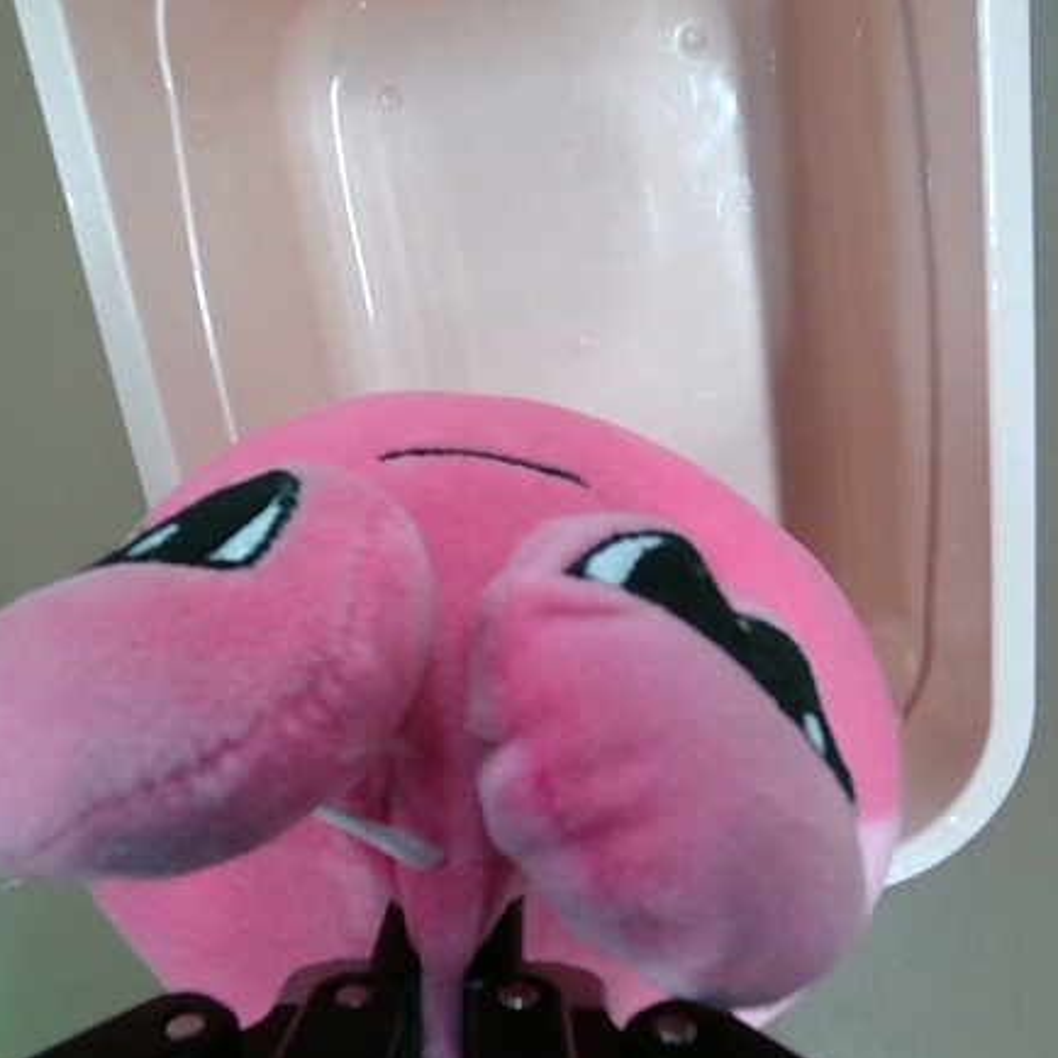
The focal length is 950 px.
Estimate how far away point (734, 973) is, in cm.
11.1
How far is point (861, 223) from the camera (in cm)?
32.0
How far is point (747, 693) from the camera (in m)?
0.119
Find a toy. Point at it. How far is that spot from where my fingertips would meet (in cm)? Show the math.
Where the fingertips would meet: at (465, 929), depth: about 16.4 cm
Toy: at (449, 656), depth: about 13.8 cm
Forward = object depth - fingertip depth = 13.8 - 16.4 = -2.6 cm
Right of the fingertips: about -0.1 cm
Down from the fingertips: about -4.9 cm
Straight-line distance = sqrt(forward^2 + right^2 + down^2) = sqrt((-2.6)^2 + (-0.1)^2 + (-4.9)^2) = 5.5 cm
